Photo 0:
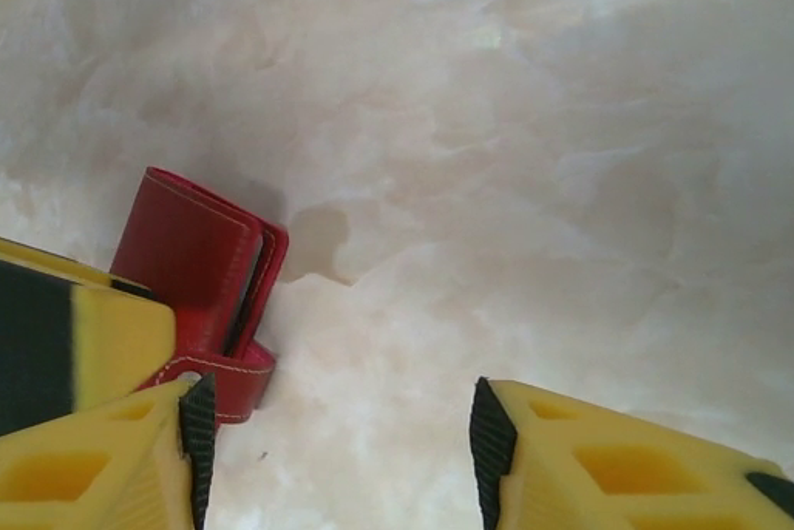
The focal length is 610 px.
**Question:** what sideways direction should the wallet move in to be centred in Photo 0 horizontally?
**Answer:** Right.

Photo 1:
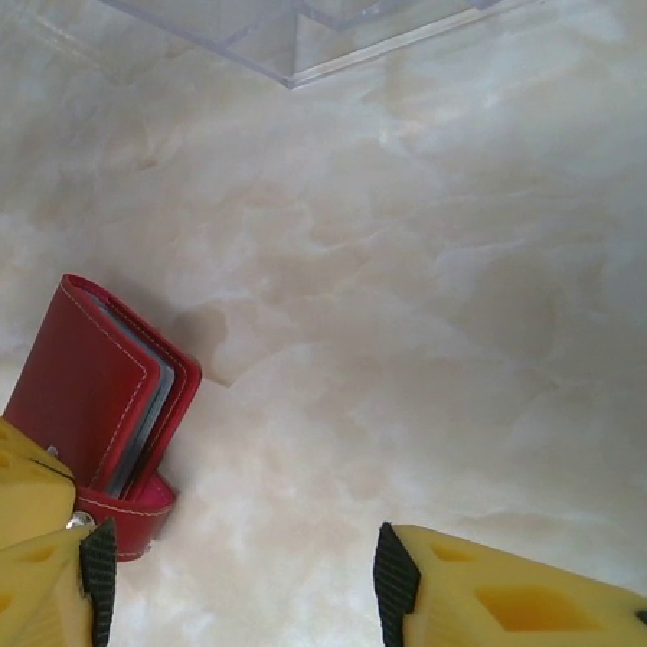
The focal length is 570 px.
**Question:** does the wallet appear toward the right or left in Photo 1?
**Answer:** Left.

